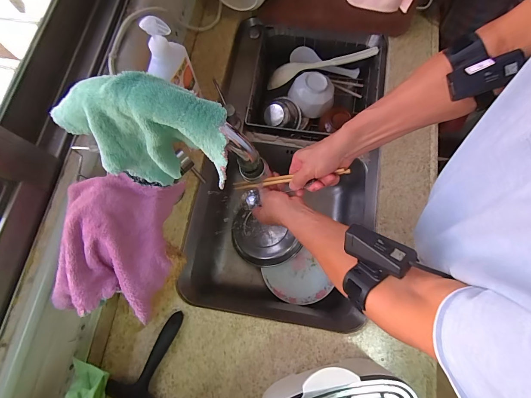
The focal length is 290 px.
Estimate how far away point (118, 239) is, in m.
0.327
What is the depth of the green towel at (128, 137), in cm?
28.9
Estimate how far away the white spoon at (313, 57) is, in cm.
77.7
